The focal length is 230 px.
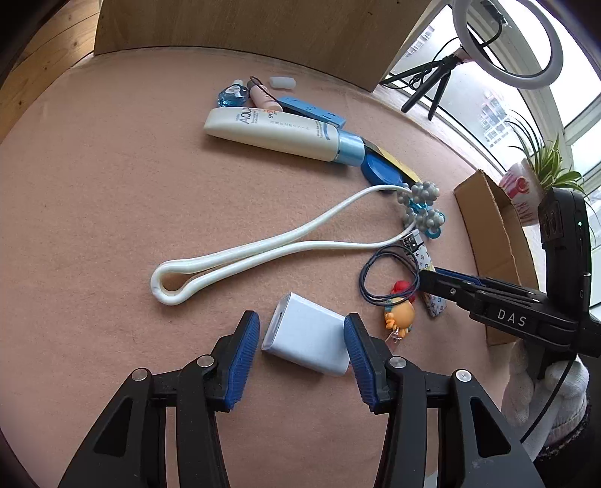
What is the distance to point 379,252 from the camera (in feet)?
0.605

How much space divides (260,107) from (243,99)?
1.9cm

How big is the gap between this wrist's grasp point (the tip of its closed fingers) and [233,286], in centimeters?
4.4

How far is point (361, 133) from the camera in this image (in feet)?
0.837

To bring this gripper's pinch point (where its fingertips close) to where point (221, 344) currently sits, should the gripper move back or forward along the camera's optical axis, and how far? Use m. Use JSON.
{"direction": "back", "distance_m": 0.043}

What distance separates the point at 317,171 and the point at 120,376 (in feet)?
0.701

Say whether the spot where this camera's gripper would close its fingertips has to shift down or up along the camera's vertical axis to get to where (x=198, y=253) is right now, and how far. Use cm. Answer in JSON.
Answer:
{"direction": "up", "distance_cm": 3.6}

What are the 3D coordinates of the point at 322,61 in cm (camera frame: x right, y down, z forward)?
(3.5, -33.2, 28.9)

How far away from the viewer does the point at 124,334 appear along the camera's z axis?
9.7 centimetres

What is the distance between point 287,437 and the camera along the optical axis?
0.357ft

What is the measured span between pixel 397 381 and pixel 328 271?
0.101 m

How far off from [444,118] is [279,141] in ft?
2.094

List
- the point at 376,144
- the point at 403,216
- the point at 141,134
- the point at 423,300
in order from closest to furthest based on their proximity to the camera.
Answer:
the point at 141,134 → the point at 423,300 → the point at 403,216 → the point at 376,144

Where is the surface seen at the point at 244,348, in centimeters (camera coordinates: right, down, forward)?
(-2.4, 3.9, 8.9)

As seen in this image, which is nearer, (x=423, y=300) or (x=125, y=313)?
(x=125, y=313)

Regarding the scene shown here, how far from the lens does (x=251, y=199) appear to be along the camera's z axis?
16.0cm

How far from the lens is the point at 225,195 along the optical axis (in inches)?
6.03

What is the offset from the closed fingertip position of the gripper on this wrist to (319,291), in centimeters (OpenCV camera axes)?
(1.2, -1.1, 2.3)

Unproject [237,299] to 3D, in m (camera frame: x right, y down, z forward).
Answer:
(-0.038, 0.026, 0.132)

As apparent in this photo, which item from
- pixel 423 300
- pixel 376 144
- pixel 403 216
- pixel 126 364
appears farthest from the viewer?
pixel 376 144

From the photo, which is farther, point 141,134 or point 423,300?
point 423,300

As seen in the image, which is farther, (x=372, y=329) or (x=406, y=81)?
(x=406, y=81)

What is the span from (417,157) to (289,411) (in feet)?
1.156

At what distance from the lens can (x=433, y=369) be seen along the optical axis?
167 millimetres

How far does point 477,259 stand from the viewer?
255mm

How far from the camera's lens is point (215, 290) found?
5.05 inches

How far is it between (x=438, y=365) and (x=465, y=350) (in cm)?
5.7
